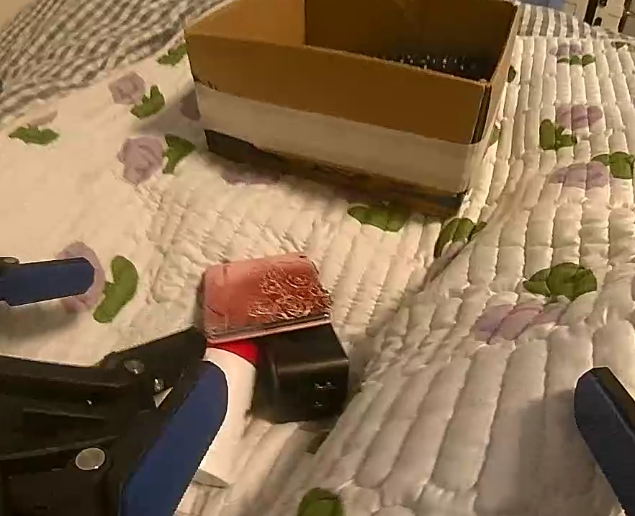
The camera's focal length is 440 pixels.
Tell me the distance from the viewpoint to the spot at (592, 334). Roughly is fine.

Estimated at 5 in.

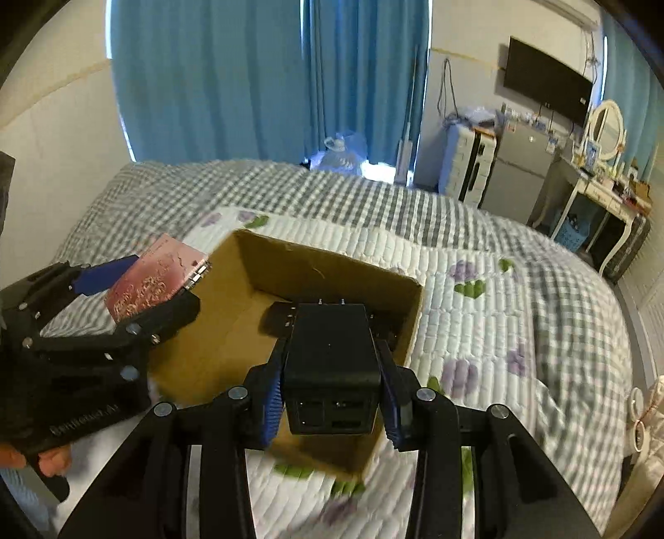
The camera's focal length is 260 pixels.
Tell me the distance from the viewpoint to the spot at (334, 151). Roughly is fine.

Estimated at 55 in.

